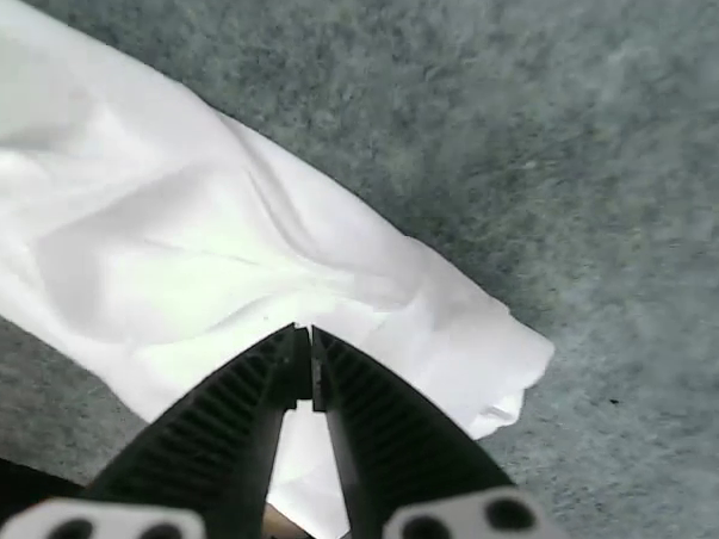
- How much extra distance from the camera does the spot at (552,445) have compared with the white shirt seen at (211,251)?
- The additional distance from the camera to the spot at (552,445), beyond the white shirt seen at (211,251), is 76mm.
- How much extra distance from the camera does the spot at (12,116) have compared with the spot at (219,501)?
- The additional distance from the camera to the spot at (12,116), beyond the spot at (219,501), is 42mm.
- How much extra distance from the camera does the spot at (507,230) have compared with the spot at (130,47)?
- The additional distance from the camera to the spot at (507,230), beyond the spot at (130,47), is 27mm.
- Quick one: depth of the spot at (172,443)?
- The depth of the spot at (172,443) is 90mm.
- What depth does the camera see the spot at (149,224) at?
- From where the picture was taken, the spot at (149,224) is about 133mm away.
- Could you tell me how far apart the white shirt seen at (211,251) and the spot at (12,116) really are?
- Measured point to point, the white shirt seen at (211,251) and the spot at (12,116) are 53mm apart.
